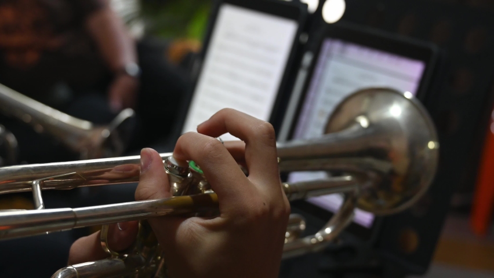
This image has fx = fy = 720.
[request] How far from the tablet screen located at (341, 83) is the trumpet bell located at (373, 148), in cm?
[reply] 14.3 centimeters
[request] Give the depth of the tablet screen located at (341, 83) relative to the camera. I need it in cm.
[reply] 90.5 centimeters
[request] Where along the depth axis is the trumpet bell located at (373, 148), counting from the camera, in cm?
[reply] 78.8 centimeters
